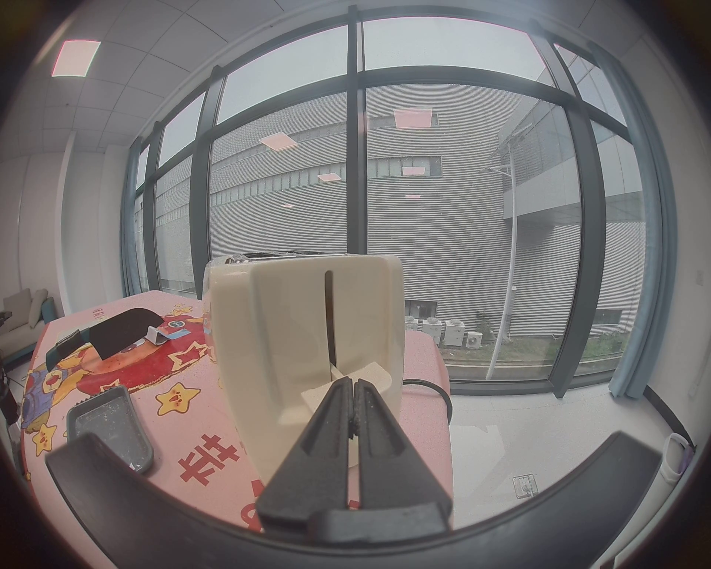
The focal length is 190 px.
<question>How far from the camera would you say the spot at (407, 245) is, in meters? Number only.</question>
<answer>1.029</answer>
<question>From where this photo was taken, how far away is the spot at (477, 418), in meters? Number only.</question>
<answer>0.859</answer>
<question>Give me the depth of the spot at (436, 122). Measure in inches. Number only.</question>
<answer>32.6</answer>
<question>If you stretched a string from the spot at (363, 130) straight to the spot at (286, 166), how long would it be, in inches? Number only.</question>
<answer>22.8</answer>
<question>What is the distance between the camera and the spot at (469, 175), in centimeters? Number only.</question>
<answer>84.7</answer>
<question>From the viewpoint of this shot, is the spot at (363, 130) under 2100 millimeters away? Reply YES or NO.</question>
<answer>YES</answer>
